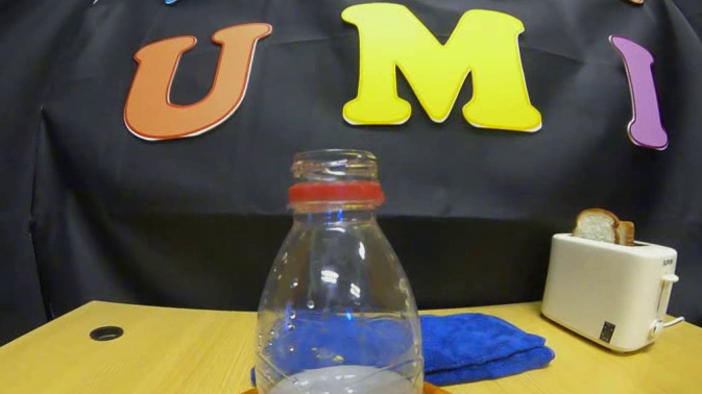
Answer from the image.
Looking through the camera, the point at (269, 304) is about 10 centimeters away.
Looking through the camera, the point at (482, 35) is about 50 centimeters away.
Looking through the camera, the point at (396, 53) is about 50 centimeters away.
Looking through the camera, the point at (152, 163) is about 48 centimeters away.
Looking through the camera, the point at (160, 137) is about 49 centimeters away.
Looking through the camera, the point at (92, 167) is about 48 centimeters away.
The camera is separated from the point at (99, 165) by 48 centimeters.
